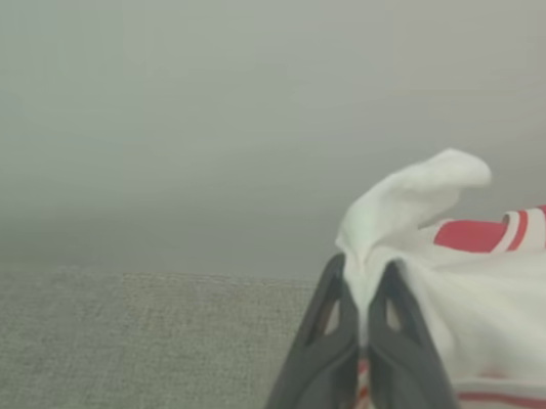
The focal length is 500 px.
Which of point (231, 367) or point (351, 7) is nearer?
point (231, 367)

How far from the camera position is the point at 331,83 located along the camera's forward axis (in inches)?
12.72

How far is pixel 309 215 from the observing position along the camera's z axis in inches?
15.57

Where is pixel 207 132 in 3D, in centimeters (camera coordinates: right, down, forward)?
(-4.4, -5.1, 37.3)

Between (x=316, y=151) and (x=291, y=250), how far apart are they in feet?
0.29

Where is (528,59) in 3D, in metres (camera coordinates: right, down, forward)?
(0.148, -0.087, 0.277)

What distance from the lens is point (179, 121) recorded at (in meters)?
0.37

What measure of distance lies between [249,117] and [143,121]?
0.08m

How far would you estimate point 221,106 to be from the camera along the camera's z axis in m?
0.36

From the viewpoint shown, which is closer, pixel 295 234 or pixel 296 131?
pixel 296 131

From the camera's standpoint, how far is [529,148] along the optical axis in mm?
312

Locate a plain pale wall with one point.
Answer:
[138, 34]

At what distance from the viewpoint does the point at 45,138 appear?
0.41m

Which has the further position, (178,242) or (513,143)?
(178,242)

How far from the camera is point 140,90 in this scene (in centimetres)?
36.6

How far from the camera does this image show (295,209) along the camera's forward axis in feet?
1.29

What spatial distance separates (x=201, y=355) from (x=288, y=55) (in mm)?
189

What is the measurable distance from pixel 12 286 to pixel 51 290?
0.02 m
